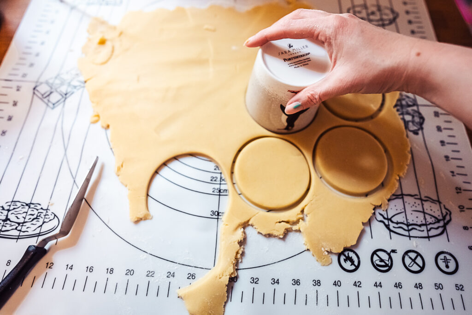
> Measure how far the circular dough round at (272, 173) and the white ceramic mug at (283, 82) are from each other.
Around 0.100 m, point to point.
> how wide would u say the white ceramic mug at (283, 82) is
Looks like 0.095 m.
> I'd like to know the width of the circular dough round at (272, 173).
0.082 m, roughly.
